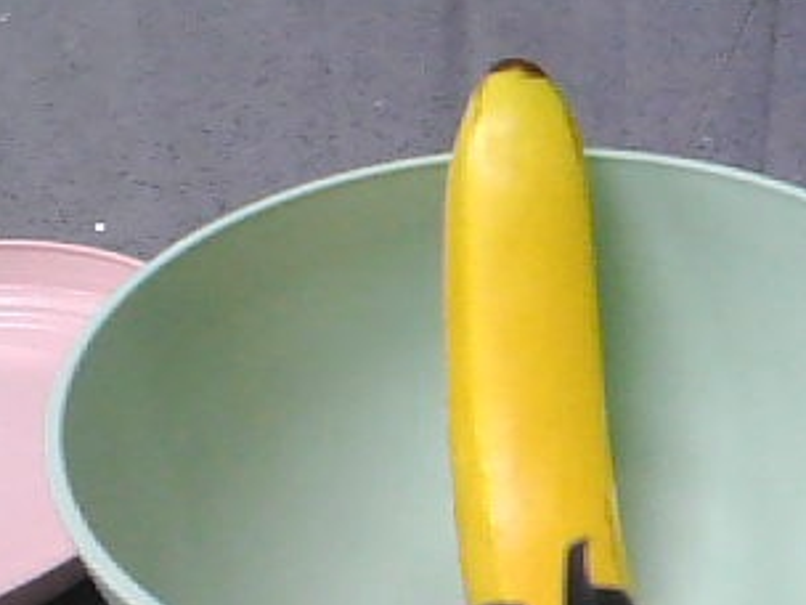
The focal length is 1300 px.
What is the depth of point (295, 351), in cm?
34.9
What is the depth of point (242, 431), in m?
0.33
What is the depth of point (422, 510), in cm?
36.1
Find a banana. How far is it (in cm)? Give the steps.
Position in the image: (526, 364)
Opposite edges: (450, 376), (603, 361)
Span in the image = √((603 − 450)² + (376 − 361)²) = 154 px
Actual span ≈ 3.8 cm
Distance = focal length × actual span / span in the image = 1300 × 3.8 / 154 = 32.1 cm
